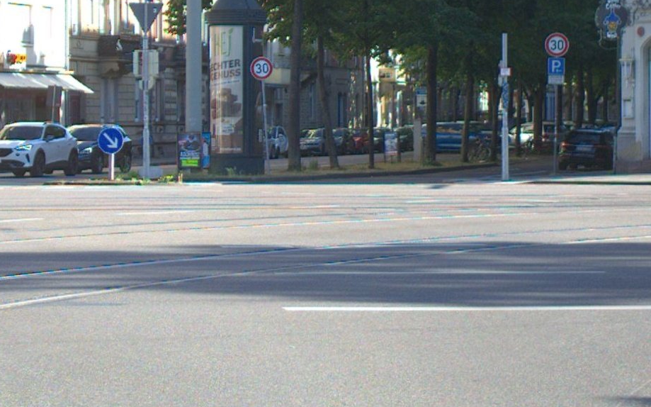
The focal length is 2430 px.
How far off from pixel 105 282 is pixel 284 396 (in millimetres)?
7019

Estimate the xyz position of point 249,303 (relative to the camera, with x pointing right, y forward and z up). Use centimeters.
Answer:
(-54, 1739, -71)

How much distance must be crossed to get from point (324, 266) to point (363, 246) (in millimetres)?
3277

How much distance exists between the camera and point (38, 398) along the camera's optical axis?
1184 cm

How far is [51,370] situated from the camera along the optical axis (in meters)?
13.1

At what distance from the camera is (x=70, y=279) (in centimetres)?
1950

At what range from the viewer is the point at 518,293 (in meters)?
18.7

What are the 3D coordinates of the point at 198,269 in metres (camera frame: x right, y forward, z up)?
(-1.08, 20.59, -0.55)

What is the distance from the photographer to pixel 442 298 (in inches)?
715

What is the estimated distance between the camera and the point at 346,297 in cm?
1810

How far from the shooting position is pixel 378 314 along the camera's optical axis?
55.1 ft

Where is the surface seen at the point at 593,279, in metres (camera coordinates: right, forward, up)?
(2.20, 20.12, -0.61)

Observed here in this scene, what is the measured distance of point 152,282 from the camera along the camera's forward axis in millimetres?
19014

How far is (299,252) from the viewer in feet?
75.5
